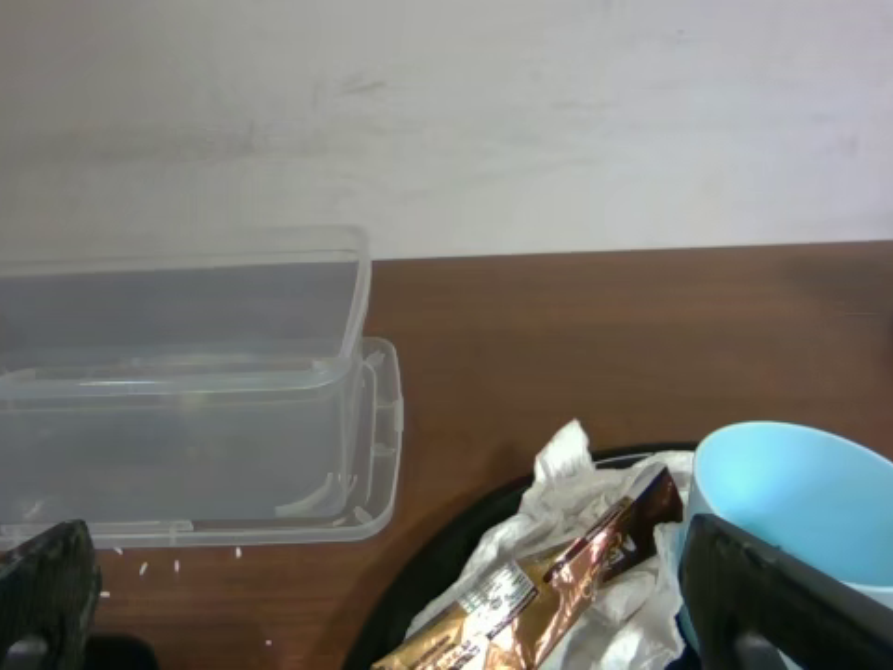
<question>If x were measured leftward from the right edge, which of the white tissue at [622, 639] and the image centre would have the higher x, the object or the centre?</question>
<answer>The centre</answer>
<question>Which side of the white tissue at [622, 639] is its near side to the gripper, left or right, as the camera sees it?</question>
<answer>Left</answer>
